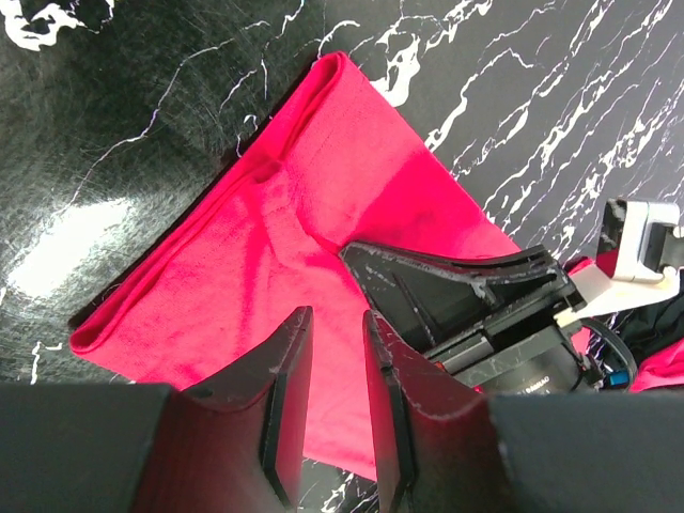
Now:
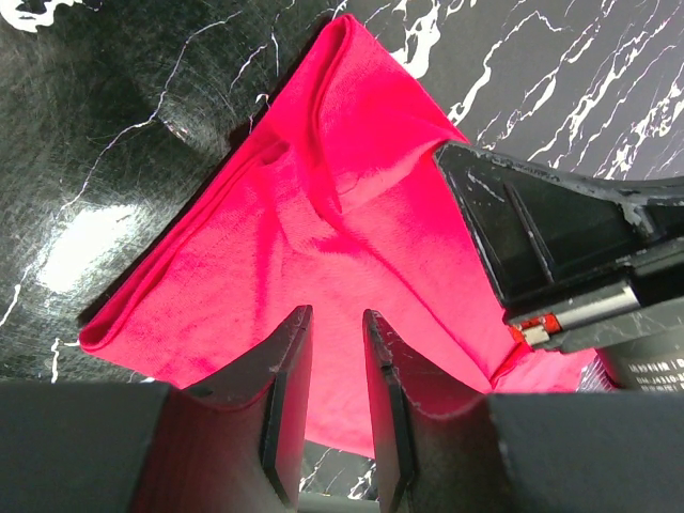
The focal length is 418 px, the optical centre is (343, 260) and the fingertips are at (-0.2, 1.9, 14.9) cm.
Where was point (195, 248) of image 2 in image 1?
[186, 258]
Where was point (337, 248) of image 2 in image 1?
[322, 263]
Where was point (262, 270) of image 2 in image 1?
[249, 282]
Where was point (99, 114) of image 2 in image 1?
[94, 128]
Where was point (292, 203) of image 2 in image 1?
[281, 220]
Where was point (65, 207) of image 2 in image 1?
[55, 215]
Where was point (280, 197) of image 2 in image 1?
[270, 213]
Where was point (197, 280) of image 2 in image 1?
[187, 289]
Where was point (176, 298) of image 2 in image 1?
[166, 305]
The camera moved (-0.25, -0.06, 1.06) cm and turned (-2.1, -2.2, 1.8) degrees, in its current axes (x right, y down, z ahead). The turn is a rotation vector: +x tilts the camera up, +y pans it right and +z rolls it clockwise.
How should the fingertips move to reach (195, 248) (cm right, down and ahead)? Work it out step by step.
In image 1: (186, 258)
Lens distortion: small
Corrected for the turn = (186, 258) rotated by (2.1, 2.2, -1.8) degrees = (204, 247)
Shift in x = 204 - 195 = 9 px, too small to triangulate
Estimated depth ≈ 19.8 cm
Right of the camera = (x - centre x) · depth / focal length = (195 - 343) · 19.8 / 418 = -7.0 cm
Down from the camera = (y - centre y) · depth / focal length = (248 - 260) · 19.8 / 418 = -0.6 cm
Offset = (right, down, depth) - fingertips = (-7.0, -0.6, 19.8) - (-0.2, 1.9, 14.9) = (-6.8, -2.5, 4.9) cm
Is that point where the fingertips would close? no
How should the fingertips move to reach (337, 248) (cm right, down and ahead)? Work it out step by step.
In image 1: (322, 263)
Lens distortion: small
Corrected for the turn = (322, 263) rotated by (2.1, 2.2, -1.8) degrees = (338, 248)
Shift in x = 338 - 337 = 1 px, too small to triangulate
Estimated depth ≈ 24.5 cm
Right of the camera = (x - centre x) · depth / focal length = (337 - 343) · 24.5 / 418 = -0.4 cm
Down from the camera = (y - centre y) · depth / focal length = (248 - 260) · 24.5 / 418 = -0.7 cm
Offset = (right, down, depth) - fingertips = (-0.4, -0.7, 24.5) - (-0.2, 1.9, 14.9) = (-0.2, -2.6, 9.6) cm
Is that point where the fingertips would close? no
